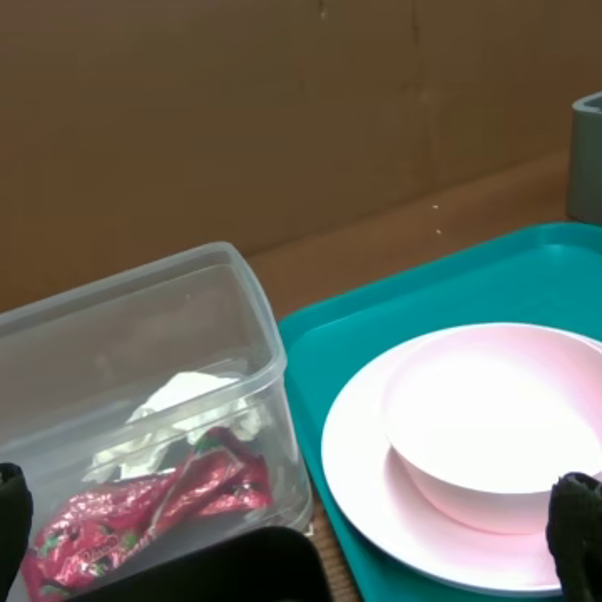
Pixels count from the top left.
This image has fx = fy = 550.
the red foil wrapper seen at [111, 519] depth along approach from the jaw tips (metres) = 0.140
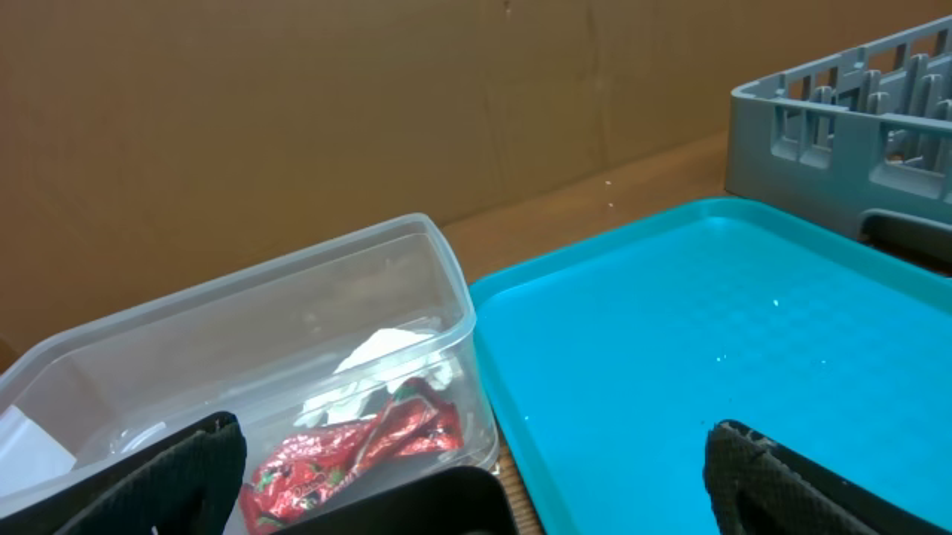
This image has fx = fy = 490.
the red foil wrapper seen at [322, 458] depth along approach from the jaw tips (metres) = 0.141
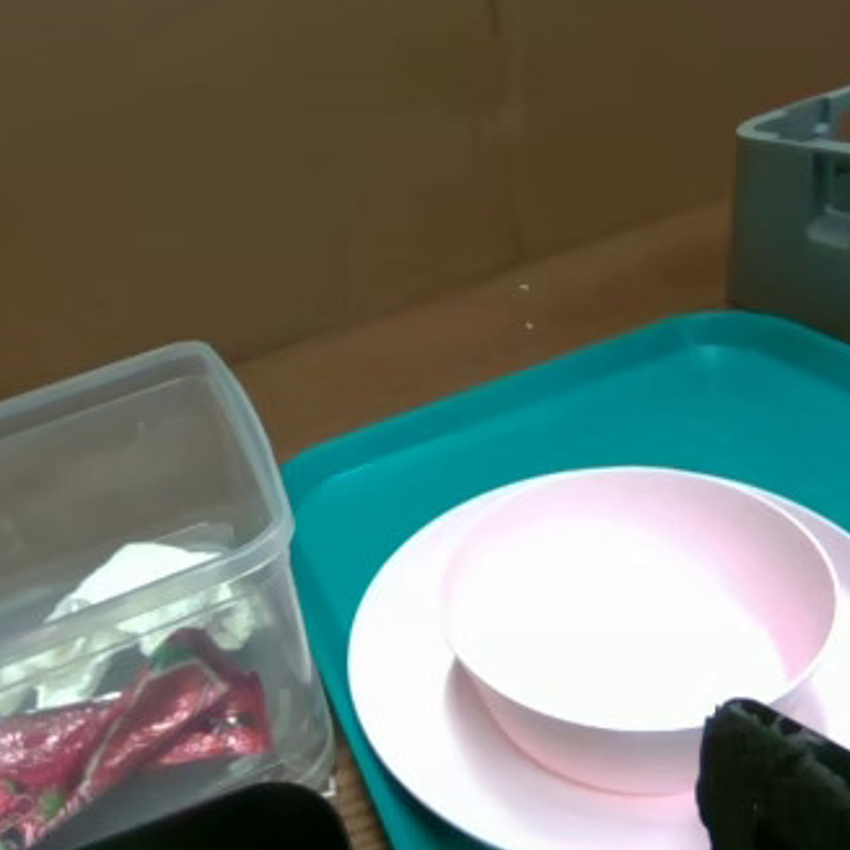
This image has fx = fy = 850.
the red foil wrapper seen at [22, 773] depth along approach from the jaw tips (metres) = 0.139
